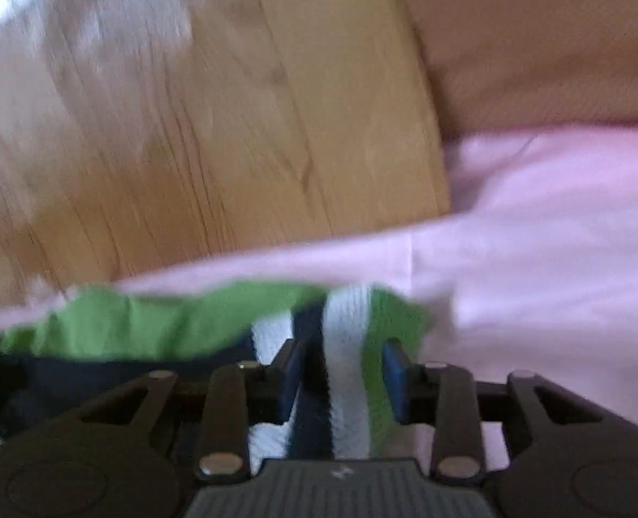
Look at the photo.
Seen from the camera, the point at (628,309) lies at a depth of 17.4 centimetres.
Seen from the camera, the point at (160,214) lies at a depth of 34.5 centimetres.
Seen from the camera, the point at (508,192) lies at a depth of 27.8 centimetres.
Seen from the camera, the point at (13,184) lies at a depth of 35.6 centimetres.
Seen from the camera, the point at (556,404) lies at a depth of 7.2 centimetres.
